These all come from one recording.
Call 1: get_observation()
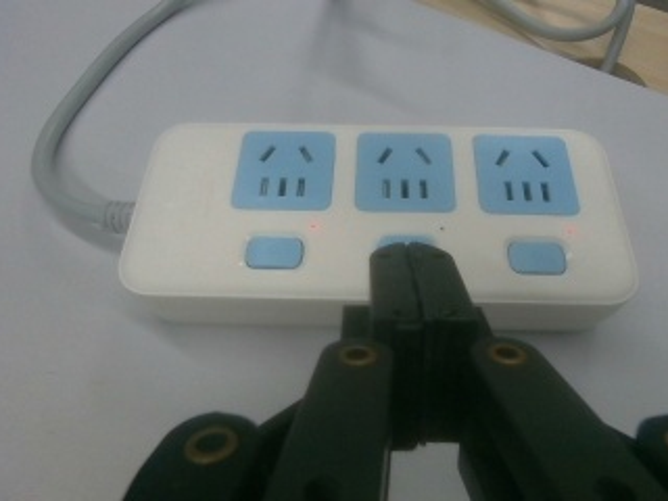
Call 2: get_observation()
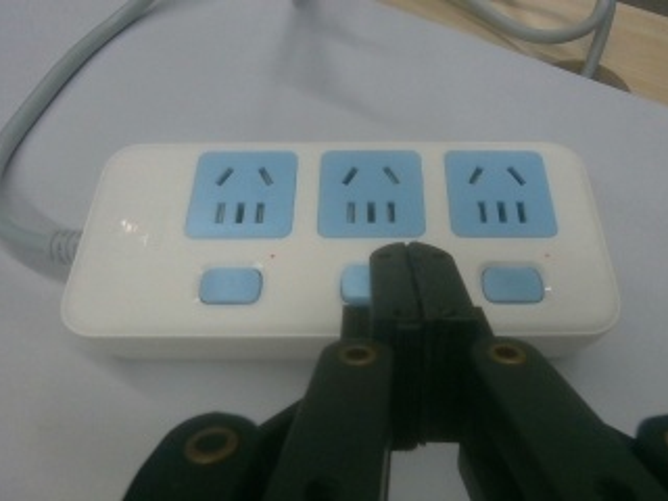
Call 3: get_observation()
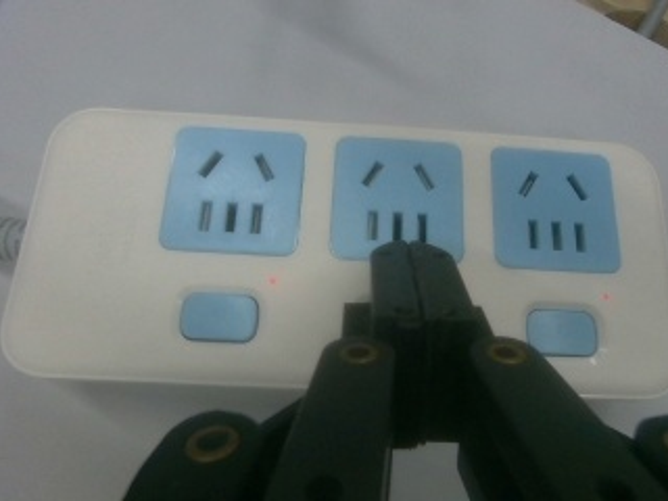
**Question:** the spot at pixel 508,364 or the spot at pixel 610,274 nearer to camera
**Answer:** The spot at pixel 508,364

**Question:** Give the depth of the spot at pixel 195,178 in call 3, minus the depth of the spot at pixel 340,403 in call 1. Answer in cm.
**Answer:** 5.7 centimetres

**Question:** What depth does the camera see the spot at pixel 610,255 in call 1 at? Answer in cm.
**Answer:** 13.9 centimetres

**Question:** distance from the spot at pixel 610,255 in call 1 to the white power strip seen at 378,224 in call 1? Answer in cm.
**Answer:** 7.5 centimetres

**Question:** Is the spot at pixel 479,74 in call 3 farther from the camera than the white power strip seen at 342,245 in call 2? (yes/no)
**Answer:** Yes

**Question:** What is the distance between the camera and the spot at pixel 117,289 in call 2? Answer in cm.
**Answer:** 13.9 centimetres

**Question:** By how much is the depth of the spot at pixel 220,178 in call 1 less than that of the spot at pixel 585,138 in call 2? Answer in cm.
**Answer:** 2.9 centimetres

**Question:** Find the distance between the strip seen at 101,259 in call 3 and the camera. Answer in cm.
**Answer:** 11.3 centimetres

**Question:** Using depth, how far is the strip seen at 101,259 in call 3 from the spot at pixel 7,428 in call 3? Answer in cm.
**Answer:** 6.0 centimetres

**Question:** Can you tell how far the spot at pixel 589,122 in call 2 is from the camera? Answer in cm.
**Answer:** 19.4 centimetres

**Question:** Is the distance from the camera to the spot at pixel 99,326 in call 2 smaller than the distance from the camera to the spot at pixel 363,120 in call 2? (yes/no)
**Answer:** Yes

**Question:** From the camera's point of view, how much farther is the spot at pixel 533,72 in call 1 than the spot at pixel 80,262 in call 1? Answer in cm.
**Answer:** 3.4 centimetres

